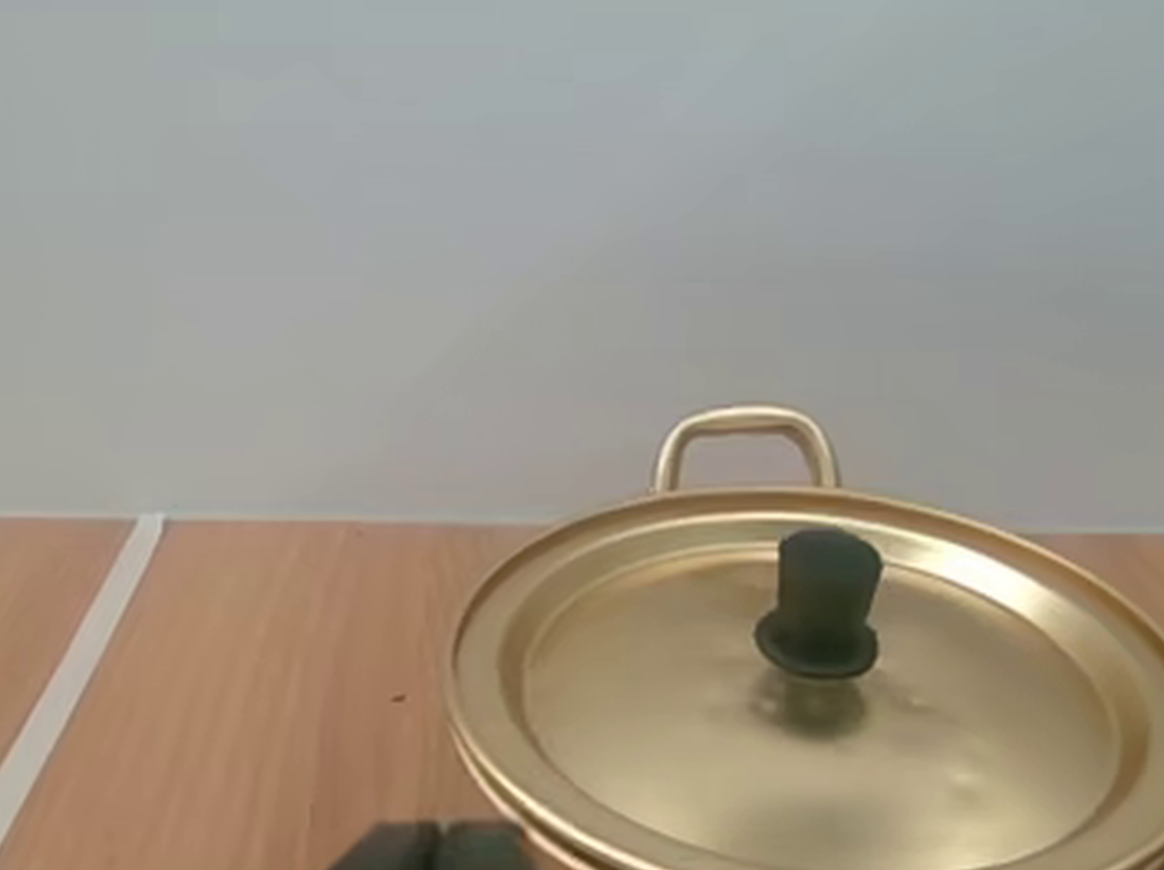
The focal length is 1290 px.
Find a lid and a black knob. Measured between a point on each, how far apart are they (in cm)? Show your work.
Lid: at (967, 743), depth ≈ 27.0 cm
Black knob: at (822, 604), depth ≈ 27.8 cm
Offset across the image ≈ 4.1 cm
Depth offset = 27.8 - 27.0 = 0.8 cm
Distance = √(offset across the image² + depth offset²) = √(4.1² + 0.8²) = 4.2 cm
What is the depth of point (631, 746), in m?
0.27
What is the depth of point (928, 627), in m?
0.31
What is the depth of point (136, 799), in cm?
35.5
